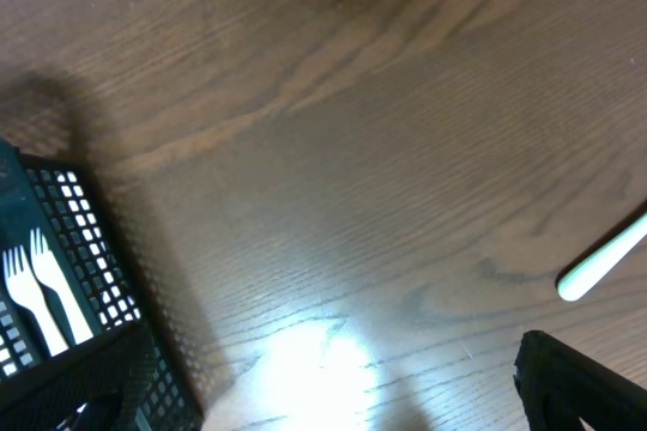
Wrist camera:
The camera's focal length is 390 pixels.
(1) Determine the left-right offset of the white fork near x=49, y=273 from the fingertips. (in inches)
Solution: 9.6 in to the left
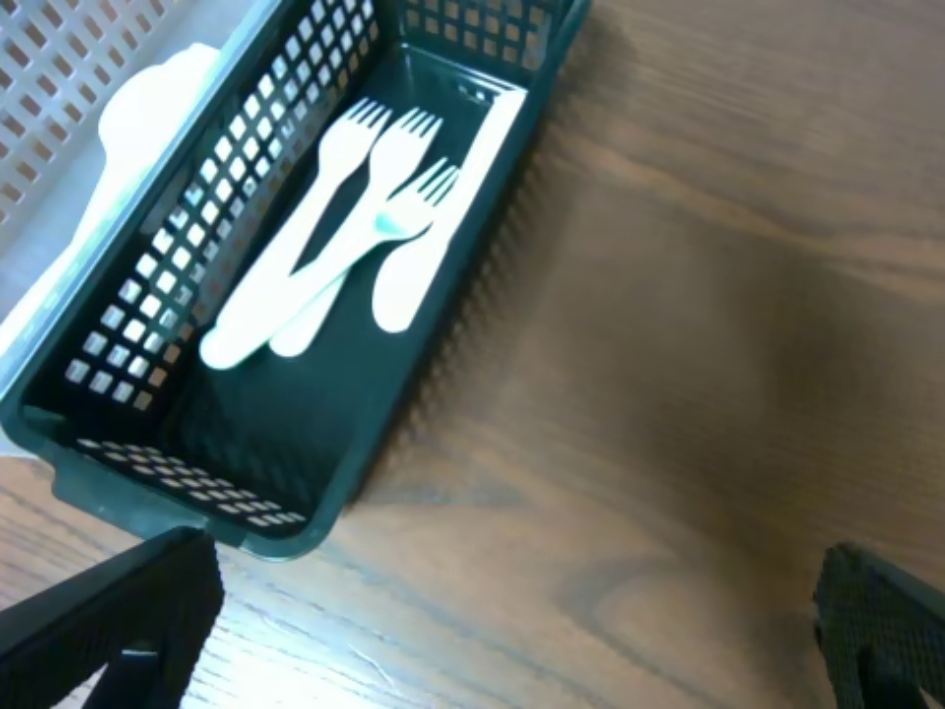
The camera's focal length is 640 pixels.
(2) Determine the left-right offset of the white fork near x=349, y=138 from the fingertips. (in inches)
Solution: 3.6 in to the left
